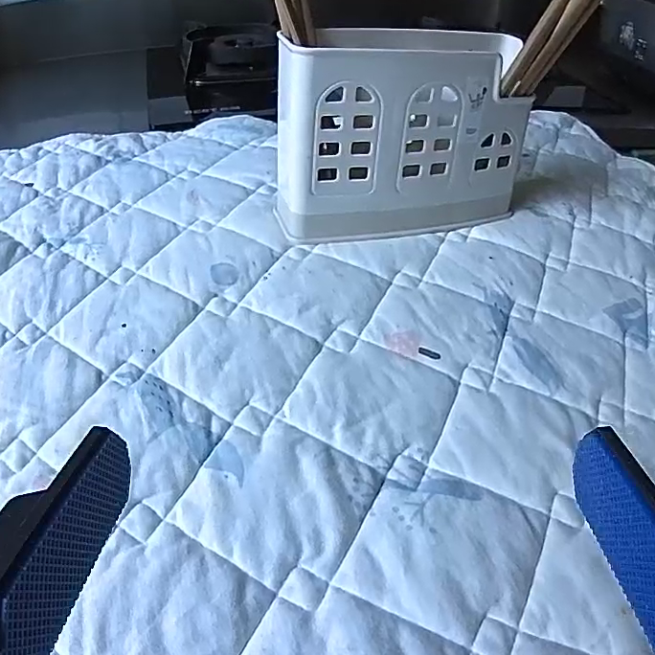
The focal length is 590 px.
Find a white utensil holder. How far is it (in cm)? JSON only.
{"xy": [400, 137], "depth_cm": 40.1}
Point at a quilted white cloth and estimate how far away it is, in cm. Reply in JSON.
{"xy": [352, 651], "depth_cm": 18.9}
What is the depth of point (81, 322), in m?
0.338
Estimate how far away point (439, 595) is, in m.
0.212
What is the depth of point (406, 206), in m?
0.437
